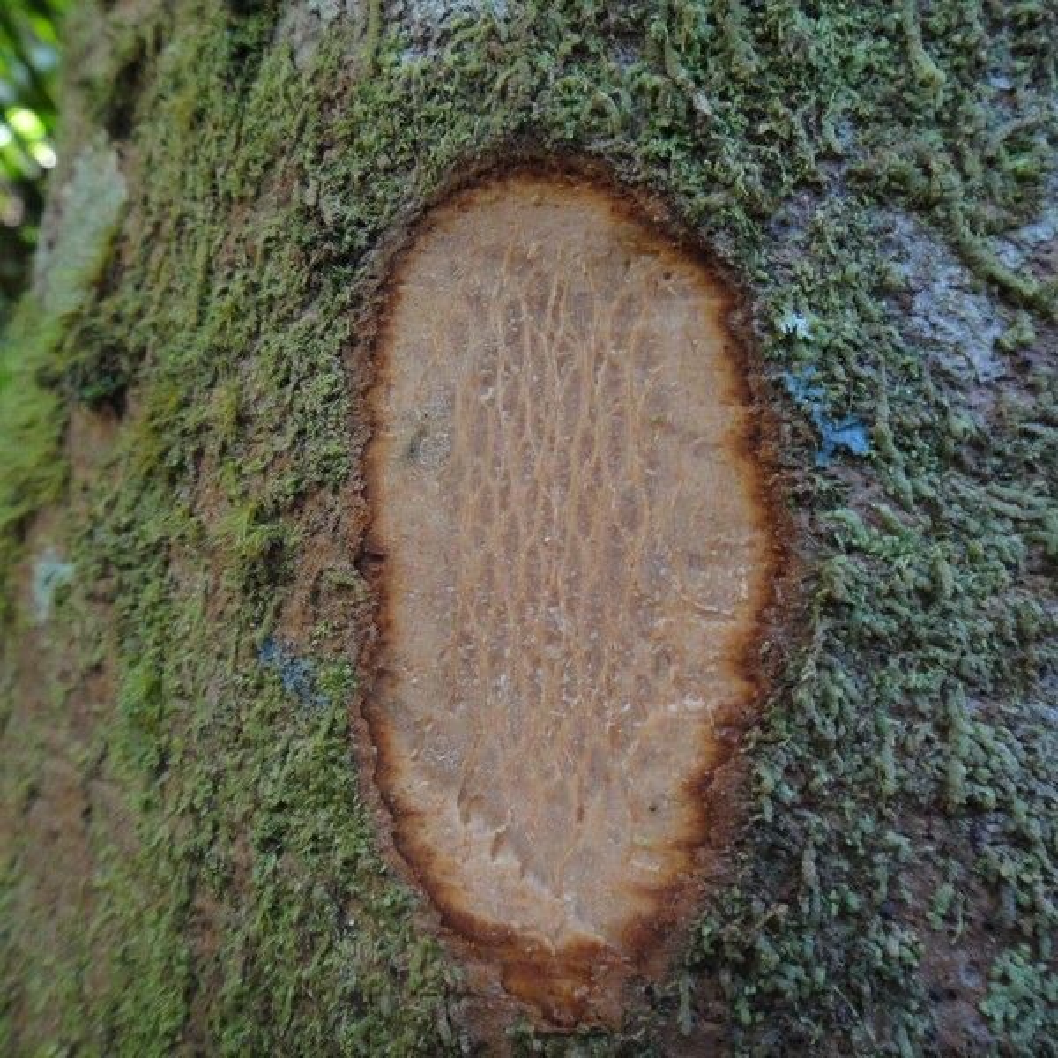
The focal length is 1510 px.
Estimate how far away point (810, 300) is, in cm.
19.3
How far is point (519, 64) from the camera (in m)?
0.20
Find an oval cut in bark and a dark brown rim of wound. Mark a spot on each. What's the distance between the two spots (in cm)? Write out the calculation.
Oval cut in bark: at (558, 577), depth ≈ 19.6 cm
Dark brown rim of wound: at (752, 663), depth ≈ 18.9 cm
Gap in the image plane ≈ 2.6 cm
Depth gap = 19.6 - 18.9 = 0.7 cm
Straight-line distance = √(gap in the image plane² + depth gap²) = √(2.6² + 0.7²) = 2.7 cm
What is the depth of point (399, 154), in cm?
20.4
